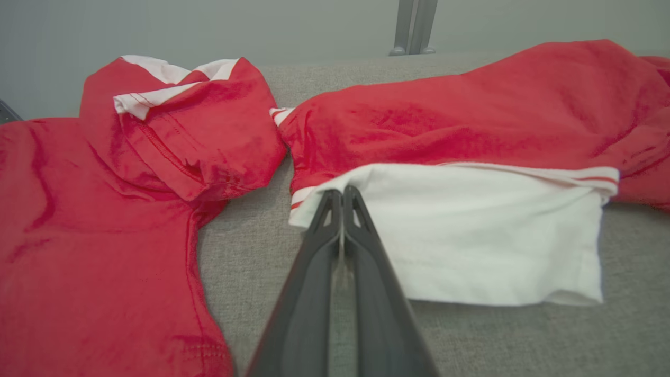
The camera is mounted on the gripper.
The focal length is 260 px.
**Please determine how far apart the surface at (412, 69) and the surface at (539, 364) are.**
Best guess: 25.8 centimeters.

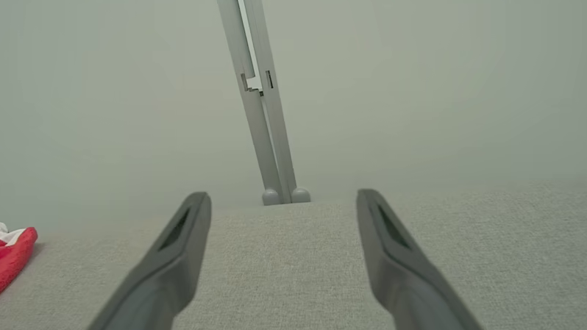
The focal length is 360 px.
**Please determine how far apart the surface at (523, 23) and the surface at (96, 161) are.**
Best guess: 92.1 centimeters.

